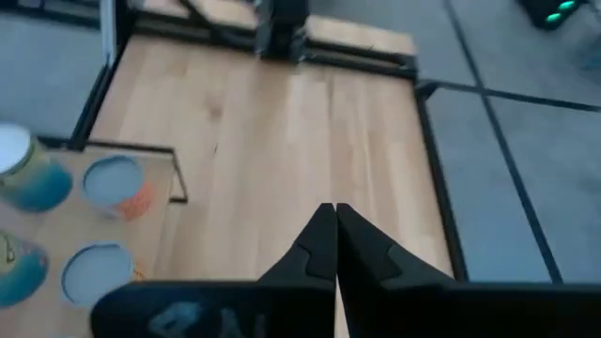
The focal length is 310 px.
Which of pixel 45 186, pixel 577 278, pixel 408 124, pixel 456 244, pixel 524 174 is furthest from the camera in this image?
pixel 524 174

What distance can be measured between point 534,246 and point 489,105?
1.023 meters

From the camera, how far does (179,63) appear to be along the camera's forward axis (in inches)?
27.22

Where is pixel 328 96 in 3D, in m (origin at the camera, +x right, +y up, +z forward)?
(0.070, 0.174, 0.739)

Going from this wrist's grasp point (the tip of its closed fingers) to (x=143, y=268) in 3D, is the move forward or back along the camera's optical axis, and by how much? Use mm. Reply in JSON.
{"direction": "forward", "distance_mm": 244}

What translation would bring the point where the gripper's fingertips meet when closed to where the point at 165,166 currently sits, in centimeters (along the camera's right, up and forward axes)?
(-19.5, 2.0, 30.6)

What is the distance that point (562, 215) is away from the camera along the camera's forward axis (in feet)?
6.020

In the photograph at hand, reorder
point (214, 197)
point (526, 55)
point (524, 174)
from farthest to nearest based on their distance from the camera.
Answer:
1. point (526, 55)
2. point (524, 174)
3. point (214, 197)

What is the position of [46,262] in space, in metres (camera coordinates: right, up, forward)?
(-0.279, -0.105, 0.330)

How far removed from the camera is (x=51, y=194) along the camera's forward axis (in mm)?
348

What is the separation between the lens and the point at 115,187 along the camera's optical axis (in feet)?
1.103

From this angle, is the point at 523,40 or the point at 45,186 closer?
the point at 45,186

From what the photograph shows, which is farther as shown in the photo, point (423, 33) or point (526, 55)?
point (526, 55)

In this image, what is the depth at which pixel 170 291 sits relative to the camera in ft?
0.108

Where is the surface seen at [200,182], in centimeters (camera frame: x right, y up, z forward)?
(-18.6, -2.9, 56.9)

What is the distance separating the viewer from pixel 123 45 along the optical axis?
2.233 ft

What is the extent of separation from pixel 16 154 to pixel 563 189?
259.3 cm

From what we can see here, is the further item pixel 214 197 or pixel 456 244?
pixel 456 244

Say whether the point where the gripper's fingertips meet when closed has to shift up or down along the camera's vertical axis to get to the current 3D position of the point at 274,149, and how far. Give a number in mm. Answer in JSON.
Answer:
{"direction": "up", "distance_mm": 56}

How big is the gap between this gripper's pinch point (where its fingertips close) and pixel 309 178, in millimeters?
513

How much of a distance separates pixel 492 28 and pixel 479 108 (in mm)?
1099

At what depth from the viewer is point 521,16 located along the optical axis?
114.66 inches

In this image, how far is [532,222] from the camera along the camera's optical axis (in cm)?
175.8

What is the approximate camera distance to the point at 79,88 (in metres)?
0.616

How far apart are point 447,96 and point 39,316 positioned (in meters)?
2.327

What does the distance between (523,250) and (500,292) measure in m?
2.079

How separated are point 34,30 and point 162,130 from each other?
392 millimetres
